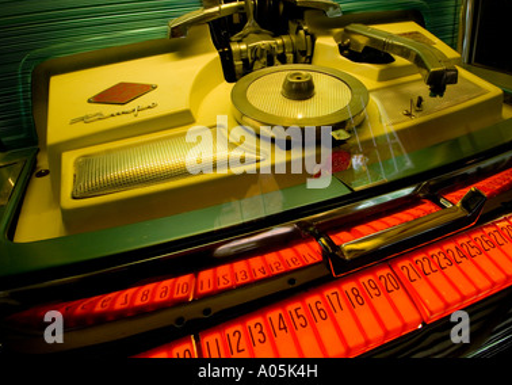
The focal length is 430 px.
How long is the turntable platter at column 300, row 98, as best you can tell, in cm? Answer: About 16.6 cm
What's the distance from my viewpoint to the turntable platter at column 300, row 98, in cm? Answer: About 52.0 cm
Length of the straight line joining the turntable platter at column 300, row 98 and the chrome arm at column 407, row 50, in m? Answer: About 0.169 m
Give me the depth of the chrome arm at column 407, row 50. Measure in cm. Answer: About 56.6 cm
